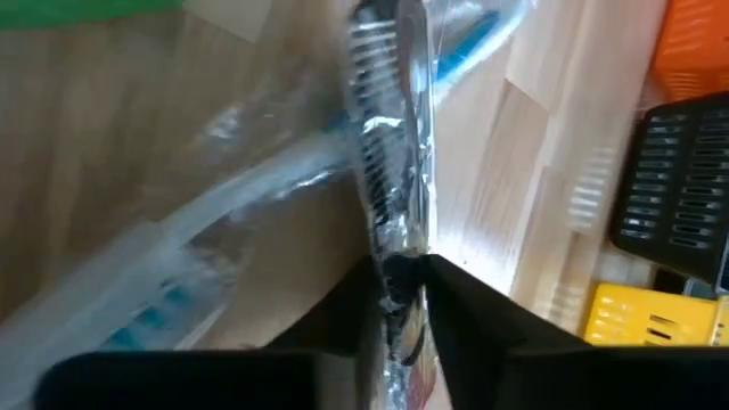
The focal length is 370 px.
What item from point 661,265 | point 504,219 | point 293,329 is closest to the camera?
point 293,329

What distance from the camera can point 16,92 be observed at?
56mm

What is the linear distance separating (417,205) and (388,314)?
0.029m

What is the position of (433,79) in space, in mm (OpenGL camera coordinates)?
(18, 37, -107)

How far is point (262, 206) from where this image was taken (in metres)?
0.083

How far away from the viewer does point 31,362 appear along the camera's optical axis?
63 mm

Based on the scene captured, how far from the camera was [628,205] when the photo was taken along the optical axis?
0.214 meters

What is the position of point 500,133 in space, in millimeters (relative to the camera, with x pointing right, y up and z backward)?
(47, 26, -133)

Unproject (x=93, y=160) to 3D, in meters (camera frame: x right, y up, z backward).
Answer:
(-0.048, 0.008, -0.063)

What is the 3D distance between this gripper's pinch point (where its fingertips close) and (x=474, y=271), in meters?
0.041

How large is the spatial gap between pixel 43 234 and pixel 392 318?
0.073 m

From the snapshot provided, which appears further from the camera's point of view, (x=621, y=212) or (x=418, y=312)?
(x=621, y=212)

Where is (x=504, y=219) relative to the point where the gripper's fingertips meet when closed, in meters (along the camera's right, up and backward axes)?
(0.041, 0.013, -0.035)

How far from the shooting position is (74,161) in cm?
6.1

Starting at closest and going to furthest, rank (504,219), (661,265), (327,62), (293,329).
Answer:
(293,329) → (327,62) → (504,219) → (661,265)

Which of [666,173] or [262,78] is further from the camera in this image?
[666,173]

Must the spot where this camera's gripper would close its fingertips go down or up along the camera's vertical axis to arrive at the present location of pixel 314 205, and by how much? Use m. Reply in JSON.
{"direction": "up", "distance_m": 0.018}

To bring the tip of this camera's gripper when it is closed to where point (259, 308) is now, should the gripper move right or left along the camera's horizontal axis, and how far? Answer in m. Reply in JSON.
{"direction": "left", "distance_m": 0.037}

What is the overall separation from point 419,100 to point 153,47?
0.187ft

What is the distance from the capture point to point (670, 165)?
0.657 feet

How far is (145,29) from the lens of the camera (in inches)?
2.52

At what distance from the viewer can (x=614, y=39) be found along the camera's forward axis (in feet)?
0.578

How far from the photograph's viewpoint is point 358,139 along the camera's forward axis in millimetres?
87

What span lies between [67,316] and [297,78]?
0.064m

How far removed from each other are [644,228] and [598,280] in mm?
39

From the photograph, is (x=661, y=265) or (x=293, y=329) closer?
(x=293, y=329)
